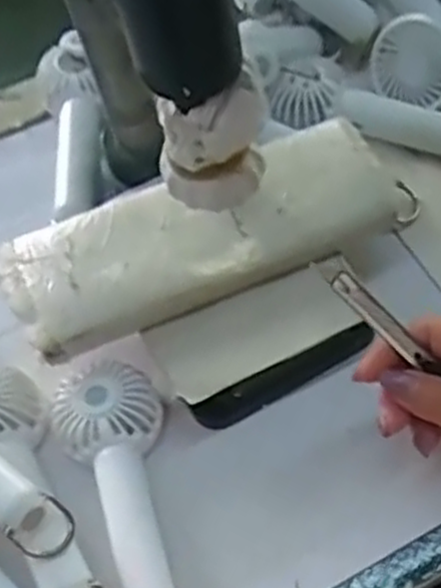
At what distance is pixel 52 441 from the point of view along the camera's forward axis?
42.7 centimetres

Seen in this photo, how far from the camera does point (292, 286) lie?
1.419 ft

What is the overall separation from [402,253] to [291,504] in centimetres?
17.4

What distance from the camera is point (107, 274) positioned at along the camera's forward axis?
1.421ft

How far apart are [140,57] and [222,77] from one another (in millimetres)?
33

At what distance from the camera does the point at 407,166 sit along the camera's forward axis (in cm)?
51.8

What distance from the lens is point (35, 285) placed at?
1.428 ft

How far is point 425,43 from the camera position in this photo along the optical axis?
0.518 m

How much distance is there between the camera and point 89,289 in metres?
0.429

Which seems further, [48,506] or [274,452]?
[274,452]

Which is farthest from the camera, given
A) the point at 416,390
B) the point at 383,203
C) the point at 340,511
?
the point at 383,203

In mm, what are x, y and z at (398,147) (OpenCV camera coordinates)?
(119, -95, 528)

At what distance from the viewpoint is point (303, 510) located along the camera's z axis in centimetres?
40.6

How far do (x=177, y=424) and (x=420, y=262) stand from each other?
181mm

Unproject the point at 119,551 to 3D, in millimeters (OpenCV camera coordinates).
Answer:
(-51, 129, 380)

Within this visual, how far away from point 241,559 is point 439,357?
0.487 feet

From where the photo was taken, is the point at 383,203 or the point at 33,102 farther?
the point at 33,102

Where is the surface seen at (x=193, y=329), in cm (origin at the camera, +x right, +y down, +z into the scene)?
(-1.4, 2.0, 42.7)

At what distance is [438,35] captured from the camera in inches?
20.17

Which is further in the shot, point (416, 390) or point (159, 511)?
point (159, 511)

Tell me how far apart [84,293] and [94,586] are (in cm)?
15.2

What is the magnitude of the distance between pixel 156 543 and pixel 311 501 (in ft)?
0.283

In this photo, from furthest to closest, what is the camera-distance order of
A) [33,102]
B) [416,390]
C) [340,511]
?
[33,102] > [340,511] > [416,390]
